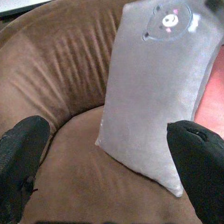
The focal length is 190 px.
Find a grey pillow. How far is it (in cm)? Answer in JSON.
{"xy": [158, 93], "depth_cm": 38.7}
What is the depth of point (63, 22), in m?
0.620
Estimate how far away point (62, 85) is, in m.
0.655
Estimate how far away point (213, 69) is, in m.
0.441
